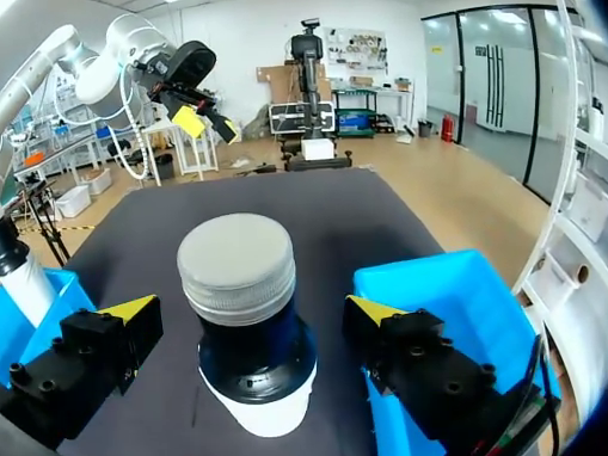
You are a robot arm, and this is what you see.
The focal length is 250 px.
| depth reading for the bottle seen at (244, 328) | 0.07 m. |
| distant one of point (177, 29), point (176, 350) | Point (177, 29). |
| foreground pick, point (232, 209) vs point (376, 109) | Point (232, 209). |
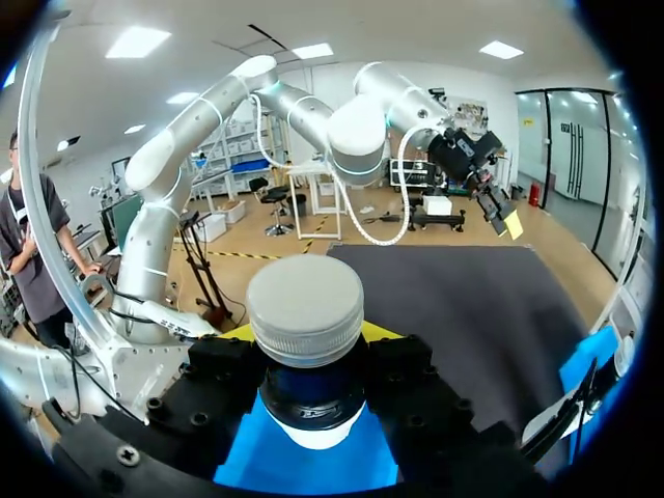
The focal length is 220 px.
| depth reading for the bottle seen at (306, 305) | 0.07 m. |
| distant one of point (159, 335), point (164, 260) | Point (164, 260). |
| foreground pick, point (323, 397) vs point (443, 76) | Point (323, 397). |
